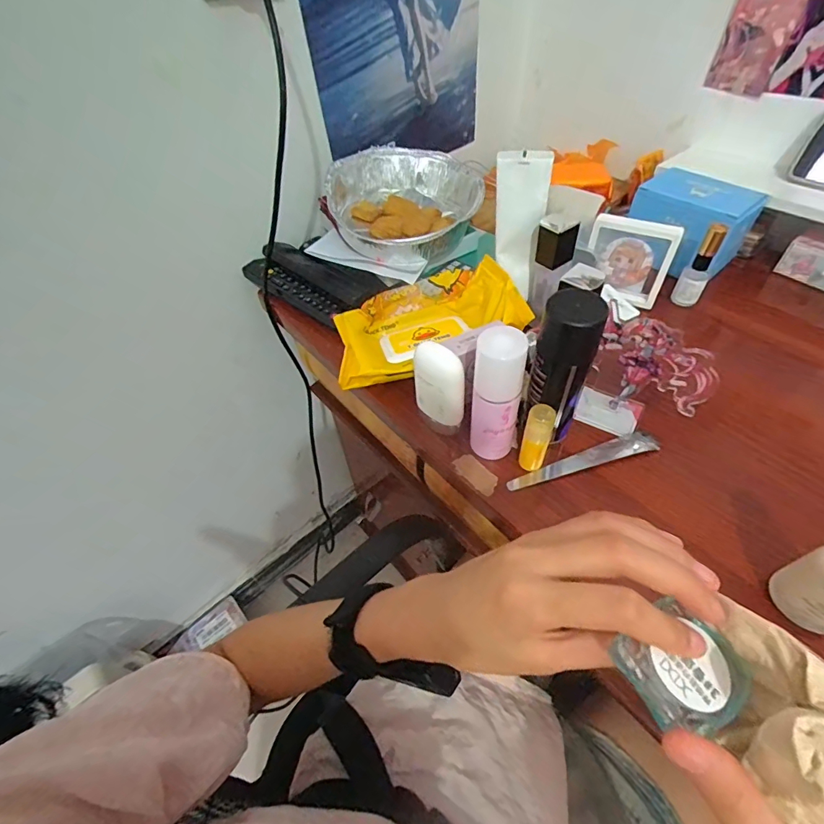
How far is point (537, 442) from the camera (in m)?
0.359
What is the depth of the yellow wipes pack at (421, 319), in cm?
47.5
